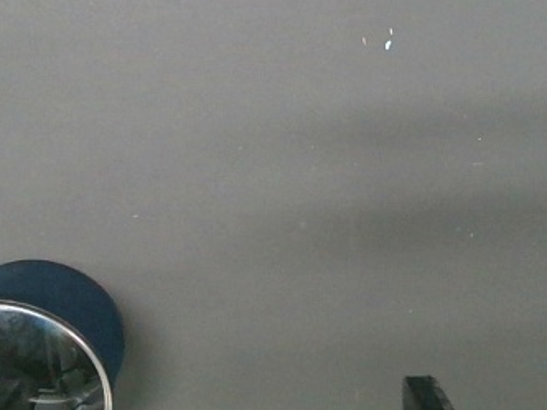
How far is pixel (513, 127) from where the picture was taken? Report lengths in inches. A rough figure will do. 21 inches
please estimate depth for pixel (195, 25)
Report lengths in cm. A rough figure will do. 49 centimetres
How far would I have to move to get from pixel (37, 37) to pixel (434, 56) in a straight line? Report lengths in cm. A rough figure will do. 31 centimetres
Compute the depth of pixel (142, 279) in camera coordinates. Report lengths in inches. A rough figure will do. 22 inches
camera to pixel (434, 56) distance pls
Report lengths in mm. 503 millimetres
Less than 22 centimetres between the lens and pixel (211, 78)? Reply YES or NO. NO
